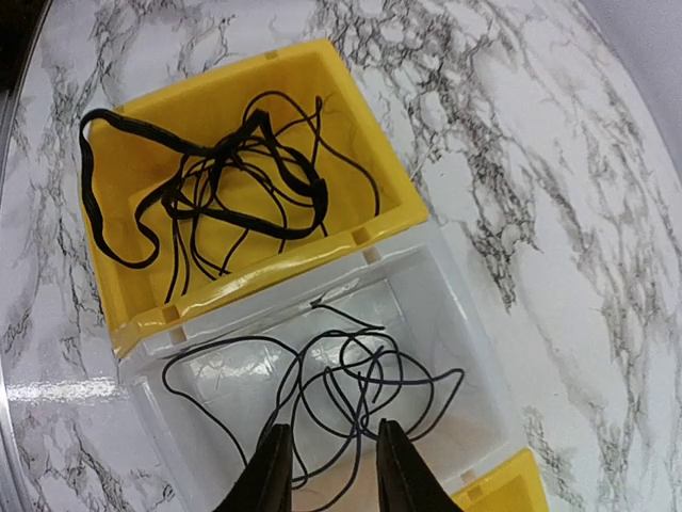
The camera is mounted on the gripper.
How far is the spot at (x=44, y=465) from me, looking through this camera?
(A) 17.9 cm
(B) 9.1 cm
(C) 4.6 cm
A
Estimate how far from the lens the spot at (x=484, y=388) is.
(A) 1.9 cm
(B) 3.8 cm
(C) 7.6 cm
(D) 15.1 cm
D
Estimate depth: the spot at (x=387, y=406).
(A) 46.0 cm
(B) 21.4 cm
B
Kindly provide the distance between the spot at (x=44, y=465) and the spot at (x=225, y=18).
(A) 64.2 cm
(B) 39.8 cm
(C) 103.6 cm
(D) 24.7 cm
B
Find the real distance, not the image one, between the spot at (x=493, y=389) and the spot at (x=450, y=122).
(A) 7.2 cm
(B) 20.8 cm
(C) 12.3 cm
B
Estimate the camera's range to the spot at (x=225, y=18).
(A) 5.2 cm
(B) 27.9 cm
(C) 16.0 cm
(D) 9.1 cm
B
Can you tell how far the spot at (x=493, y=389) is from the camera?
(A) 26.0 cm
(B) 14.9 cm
B
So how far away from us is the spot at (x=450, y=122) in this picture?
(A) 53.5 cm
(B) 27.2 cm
B
